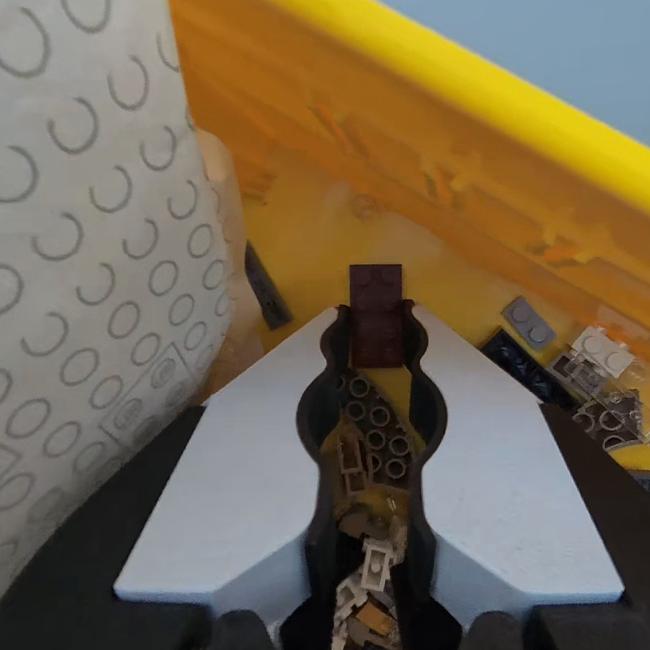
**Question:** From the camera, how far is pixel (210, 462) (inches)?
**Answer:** 3.3

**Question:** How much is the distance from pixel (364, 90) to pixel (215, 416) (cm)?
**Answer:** 6.1

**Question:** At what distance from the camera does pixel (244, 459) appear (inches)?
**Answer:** 3.3

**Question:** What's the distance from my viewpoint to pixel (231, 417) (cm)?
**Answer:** 9.4

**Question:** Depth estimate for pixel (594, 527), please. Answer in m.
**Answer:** 0.066

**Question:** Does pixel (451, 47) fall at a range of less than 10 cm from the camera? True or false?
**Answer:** true

